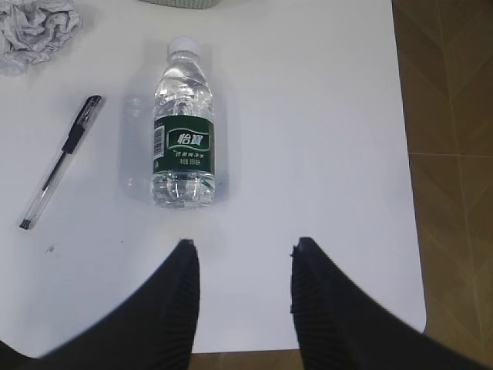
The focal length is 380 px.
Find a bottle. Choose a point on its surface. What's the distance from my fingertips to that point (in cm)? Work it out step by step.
Where the fingertips would meet: at (244, 250), depth ≈ 12.1 cm
Bottle: at (183, 184), depth ≈ 35.0 cm
Forward = object depth - fingertip depth = 35.0 - 12.1 = 22.9 cm
Right of the fingertips ≈ -5.9 cm
Down from the fingertips ≈ -1.3 cm
Straight-line distance = sqrt(forward^2 + right^2 + down^2) = sqrt(22.9^2 + (-5.9)^2 + (-1.3)^2) = 23.7 cm
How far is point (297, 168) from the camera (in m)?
0.430
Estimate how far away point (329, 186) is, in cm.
43.1
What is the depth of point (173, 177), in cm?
34.8
